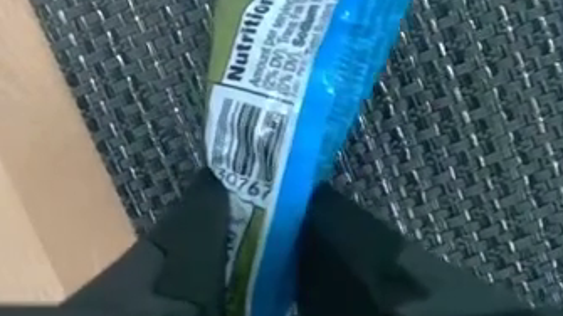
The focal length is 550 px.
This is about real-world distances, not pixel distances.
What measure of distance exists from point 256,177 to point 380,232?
2.3 centimetres

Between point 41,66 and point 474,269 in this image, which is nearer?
point 41,66

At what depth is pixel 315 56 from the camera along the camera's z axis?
88mm

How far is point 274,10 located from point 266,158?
25 mm

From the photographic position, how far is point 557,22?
0.119 meters

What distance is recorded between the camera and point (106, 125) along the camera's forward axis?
0.376 feet

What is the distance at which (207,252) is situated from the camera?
7.0 centimetres

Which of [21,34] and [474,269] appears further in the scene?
[474,269]

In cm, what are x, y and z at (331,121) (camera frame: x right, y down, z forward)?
(0.8, -0.6, 9.0)

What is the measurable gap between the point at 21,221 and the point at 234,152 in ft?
0.195

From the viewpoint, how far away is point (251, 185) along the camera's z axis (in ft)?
0.297

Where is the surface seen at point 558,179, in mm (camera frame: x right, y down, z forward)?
(60, 4, 127)

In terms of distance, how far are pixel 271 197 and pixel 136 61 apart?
0.046 metres

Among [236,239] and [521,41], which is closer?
[236,239]

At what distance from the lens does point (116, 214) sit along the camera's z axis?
0.120 metres

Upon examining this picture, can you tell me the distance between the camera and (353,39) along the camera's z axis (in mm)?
87

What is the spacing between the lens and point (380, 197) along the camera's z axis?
0.125 m
